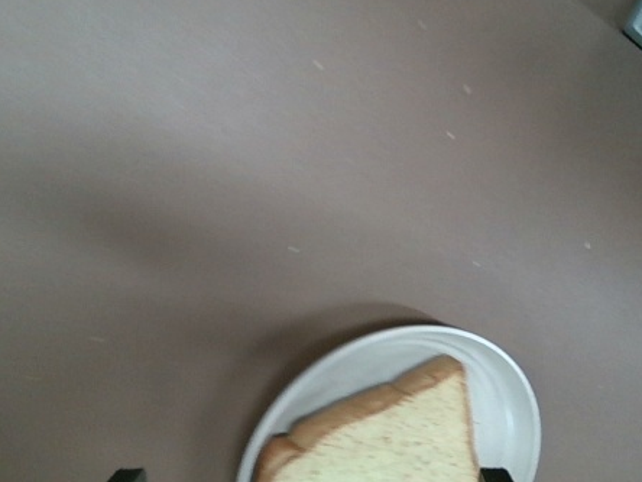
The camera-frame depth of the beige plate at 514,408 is 36.2 centimetres.
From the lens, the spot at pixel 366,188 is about 31.8 centimetres away.
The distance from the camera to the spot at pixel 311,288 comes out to 32.1 centimetres.
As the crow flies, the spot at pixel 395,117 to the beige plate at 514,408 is 20.6 centimetres.
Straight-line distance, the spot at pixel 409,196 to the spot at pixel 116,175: 15.9 centimetres.
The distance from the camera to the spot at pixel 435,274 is 34.2 centimetres.
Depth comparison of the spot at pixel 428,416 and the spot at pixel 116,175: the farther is the spot at pixel 428,416.
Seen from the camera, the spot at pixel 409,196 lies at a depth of 32.7 centimetres.
